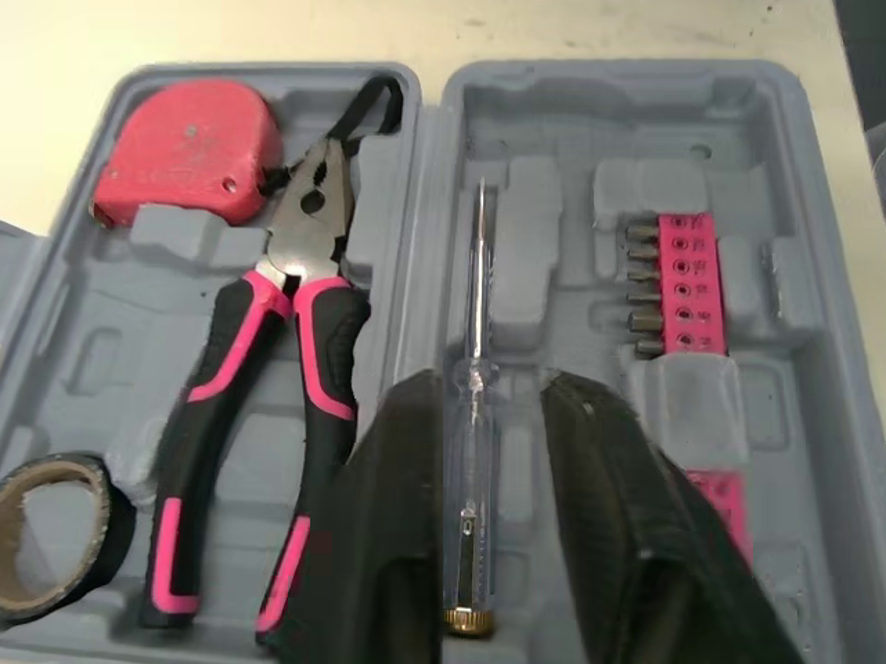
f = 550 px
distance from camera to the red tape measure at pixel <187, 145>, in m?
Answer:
0.189m.
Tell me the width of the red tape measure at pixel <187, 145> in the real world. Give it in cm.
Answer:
About 5.9cm across.
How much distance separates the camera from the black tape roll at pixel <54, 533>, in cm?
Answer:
The black tape roll at pixel <54, 533> sits about 15.2cm away.
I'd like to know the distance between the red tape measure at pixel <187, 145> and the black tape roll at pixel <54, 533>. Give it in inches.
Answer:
It's about 5.1in.
